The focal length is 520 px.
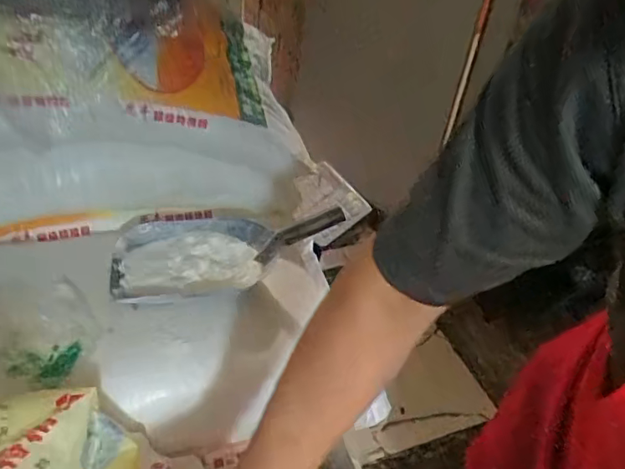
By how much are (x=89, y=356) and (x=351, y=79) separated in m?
0.651

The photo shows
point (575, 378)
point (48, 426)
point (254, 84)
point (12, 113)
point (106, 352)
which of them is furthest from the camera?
point (254, 84)

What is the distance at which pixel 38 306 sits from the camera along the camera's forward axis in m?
0.680

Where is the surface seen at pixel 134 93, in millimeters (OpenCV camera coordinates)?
(-292, -231, 825)

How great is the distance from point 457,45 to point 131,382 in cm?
97.0

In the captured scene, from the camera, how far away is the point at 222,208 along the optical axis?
1.039 metres

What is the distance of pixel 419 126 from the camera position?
49.84 inches

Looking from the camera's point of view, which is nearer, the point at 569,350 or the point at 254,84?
the point at 569,350

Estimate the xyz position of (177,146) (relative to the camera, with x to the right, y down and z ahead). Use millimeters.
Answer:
(-229, -150, 860)

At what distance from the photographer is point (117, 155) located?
0.845 m

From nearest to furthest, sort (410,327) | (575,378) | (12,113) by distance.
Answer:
(410,327) → (575,378) → (12,113)

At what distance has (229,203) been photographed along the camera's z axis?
40.85 inches

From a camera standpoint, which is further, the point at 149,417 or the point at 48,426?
the point at 149,417

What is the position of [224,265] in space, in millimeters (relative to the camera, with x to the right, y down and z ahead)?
(-144, 50, 834)

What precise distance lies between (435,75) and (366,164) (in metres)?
0.255

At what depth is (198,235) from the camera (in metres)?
0.870

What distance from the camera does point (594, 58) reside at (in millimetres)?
230

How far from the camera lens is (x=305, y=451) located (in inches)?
16.22

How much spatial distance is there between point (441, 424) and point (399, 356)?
1.214 m

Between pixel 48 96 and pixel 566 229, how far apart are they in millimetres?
761

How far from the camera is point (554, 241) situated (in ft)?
1.005

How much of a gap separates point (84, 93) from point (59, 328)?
0.367 metres

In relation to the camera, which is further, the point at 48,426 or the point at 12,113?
the point at 12,113
